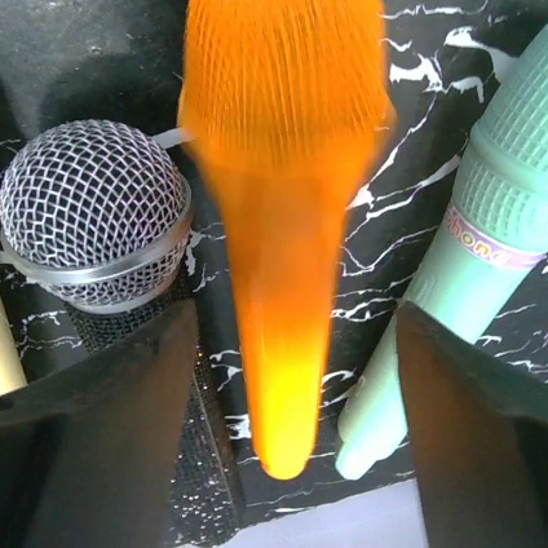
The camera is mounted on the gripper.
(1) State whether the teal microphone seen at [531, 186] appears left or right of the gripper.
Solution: right
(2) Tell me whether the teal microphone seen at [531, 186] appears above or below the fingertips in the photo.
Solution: above
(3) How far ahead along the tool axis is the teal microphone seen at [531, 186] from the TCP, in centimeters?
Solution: 2.6
